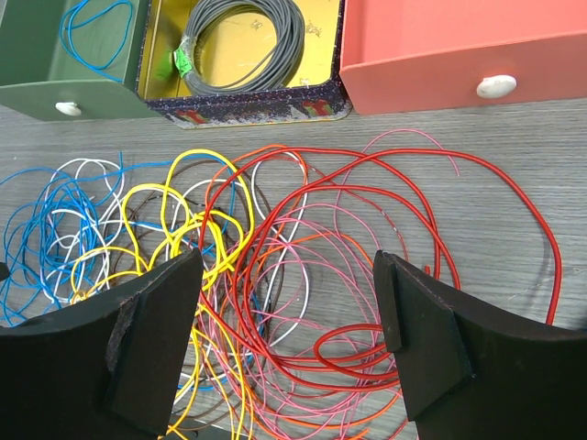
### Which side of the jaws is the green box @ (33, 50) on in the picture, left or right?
Left

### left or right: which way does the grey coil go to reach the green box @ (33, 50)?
Left

